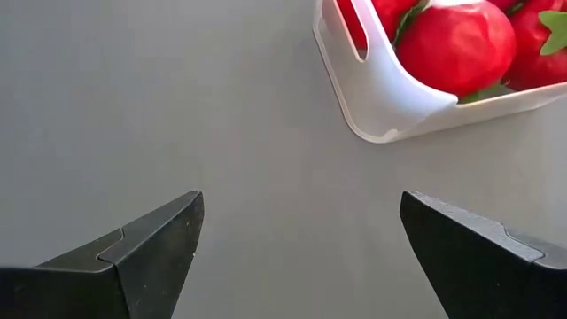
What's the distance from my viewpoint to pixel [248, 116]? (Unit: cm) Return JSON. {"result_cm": 20.2}
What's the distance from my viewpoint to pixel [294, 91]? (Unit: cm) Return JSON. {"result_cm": 21.3}
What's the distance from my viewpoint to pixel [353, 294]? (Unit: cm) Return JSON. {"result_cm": 17.2}
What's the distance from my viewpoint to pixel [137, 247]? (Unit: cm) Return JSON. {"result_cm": 6.5}
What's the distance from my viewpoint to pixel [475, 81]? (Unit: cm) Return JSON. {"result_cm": 16.1}
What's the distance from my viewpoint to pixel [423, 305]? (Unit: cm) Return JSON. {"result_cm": 17.5}
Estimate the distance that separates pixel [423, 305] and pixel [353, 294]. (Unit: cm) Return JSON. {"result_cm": 4.4}
